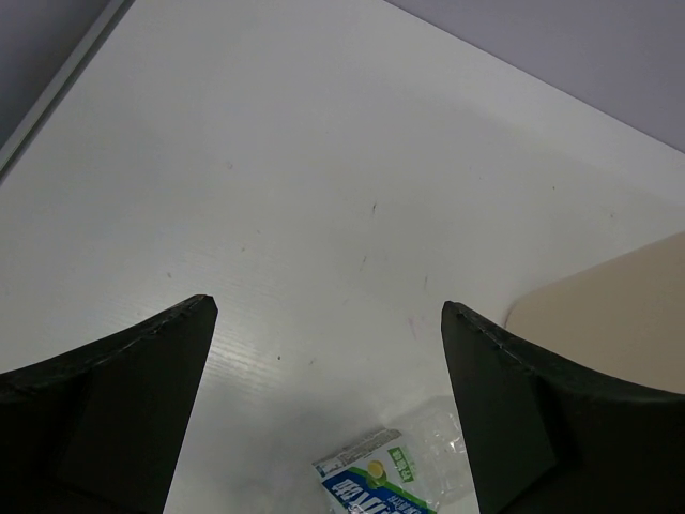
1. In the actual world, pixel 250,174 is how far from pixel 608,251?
0.405 m
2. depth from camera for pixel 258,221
0.380 m
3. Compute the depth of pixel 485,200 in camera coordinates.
0.450 m
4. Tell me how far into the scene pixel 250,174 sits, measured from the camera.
0.391 m
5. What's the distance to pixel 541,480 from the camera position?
0.074 m
